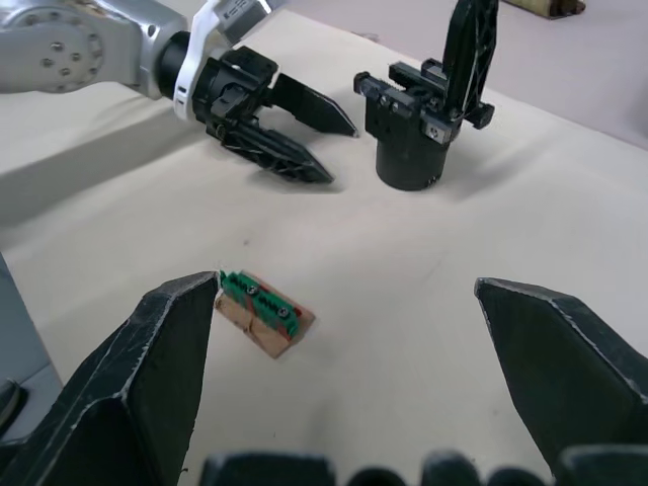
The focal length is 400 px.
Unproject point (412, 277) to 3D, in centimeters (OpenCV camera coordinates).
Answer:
(4.8, 2.1, 21.3)

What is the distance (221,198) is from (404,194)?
0.402ft

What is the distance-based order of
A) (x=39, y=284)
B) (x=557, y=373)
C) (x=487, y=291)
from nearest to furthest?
(x=557, y=373) < (x=487, y=291) < (x=39, y=284)

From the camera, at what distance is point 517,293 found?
3.33 inches

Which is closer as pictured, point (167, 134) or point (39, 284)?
point (39, 284)

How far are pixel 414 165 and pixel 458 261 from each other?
0.067 meters

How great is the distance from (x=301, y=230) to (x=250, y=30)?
13.0 centimetres

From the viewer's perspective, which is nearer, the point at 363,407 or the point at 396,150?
the point at 363,407

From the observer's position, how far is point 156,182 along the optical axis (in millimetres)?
280

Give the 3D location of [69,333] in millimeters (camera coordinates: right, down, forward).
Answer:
(-130, 48, 198)

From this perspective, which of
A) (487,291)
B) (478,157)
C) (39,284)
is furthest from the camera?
(478,157)

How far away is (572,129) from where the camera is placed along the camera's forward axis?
302 mm

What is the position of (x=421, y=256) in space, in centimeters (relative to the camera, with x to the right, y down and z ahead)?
(5.5, 1.0, 22.3)

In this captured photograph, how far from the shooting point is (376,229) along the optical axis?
0.240m

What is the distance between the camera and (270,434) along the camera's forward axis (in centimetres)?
15.9

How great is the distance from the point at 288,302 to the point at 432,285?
7.7cm

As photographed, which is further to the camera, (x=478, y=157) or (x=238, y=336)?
(x=478, y=157)

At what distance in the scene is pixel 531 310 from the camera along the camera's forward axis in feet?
0.262

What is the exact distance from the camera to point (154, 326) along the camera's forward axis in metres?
0.068

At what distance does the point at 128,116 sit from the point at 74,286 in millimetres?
185

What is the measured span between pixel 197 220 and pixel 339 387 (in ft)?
0.464

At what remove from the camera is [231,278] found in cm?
20.4

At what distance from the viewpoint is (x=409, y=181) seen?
10.09 inches
